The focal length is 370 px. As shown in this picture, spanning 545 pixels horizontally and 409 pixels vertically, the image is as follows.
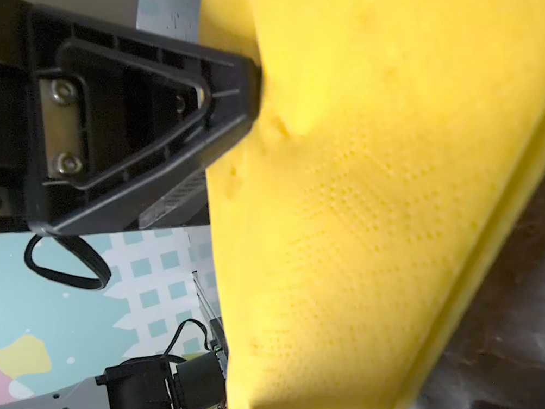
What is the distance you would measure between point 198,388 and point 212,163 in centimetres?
40.5

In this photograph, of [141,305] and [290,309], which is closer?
[290,309]

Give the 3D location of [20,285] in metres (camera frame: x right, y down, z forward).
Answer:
(-0.398, 0.130, 0.706)

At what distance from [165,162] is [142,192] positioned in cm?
1.5

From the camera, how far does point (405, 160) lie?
6.3 cm

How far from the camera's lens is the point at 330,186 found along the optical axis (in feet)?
0.25

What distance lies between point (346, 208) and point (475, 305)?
0.04 metres

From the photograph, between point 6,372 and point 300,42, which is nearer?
point 300,42

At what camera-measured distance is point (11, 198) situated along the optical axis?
0.458 feet

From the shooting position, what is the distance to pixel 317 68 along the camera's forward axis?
0.08 meters

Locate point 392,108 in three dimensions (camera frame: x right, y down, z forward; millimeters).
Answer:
(22, -16, 63)

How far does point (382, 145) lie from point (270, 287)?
4.5 cm

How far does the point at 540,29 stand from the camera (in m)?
0.04

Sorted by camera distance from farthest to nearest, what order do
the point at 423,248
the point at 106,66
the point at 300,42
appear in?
the point at 106,66
the point at 300,42
the point at 423,248

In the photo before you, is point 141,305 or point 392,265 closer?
point 392,265

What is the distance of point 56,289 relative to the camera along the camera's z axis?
72.1 cm

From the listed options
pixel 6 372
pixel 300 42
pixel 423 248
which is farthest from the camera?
pixel 6 372

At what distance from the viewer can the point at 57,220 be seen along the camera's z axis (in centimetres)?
12.8

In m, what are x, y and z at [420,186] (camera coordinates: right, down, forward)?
(0.026, -0.003, 0.061)

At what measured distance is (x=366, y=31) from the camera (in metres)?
0.07

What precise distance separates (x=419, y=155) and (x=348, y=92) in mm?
20

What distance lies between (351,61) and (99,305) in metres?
0.77

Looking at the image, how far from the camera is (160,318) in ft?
2.55
